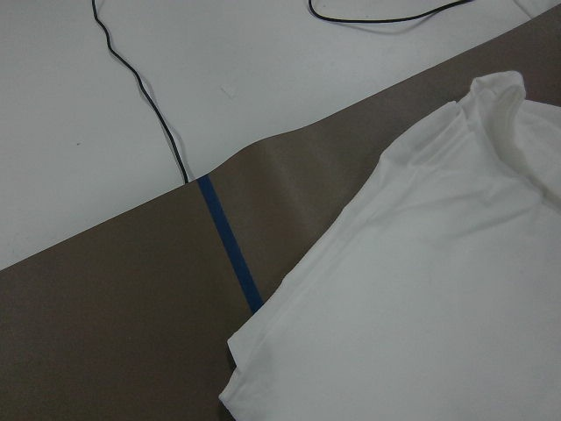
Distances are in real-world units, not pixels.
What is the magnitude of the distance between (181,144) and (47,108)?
194 mm

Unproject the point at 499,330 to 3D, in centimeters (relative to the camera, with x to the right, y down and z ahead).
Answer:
(13.7, 7.4, 25.6)

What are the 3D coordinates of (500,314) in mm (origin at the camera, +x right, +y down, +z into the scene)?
(139, 65, 259)

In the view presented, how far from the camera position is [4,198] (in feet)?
1.538

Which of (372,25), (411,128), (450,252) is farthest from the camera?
(372,25)

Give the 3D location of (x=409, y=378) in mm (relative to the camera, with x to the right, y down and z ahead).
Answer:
(80, 103, 253)

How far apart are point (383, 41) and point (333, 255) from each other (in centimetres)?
31.3

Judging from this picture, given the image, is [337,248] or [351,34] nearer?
[337,248]

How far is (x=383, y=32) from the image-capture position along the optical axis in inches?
19.16

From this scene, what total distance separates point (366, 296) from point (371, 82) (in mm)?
279

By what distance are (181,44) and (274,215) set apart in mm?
331

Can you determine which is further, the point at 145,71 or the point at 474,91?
the point at 145,71

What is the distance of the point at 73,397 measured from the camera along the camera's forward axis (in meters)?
0.277

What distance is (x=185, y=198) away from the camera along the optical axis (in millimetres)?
321

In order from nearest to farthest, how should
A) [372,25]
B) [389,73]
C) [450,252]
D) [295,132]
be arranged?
[450,252] < [295,132] < [389,73] < [372,25]

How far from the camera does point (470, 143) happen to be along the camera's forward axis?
305 millimetres

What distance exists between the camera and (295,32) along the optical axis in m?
0.504

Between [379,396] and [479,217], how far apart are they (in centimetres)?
13.9

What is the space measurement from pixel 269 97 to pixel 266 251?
0.238 metres

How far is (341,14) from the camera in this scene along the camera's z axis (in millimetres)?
505

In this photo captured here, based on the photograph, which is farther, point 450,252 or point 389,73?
point 389,73

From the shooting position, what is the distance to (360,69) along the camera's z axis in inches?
18.49

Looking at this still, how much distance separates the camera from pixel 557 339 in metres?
0.248
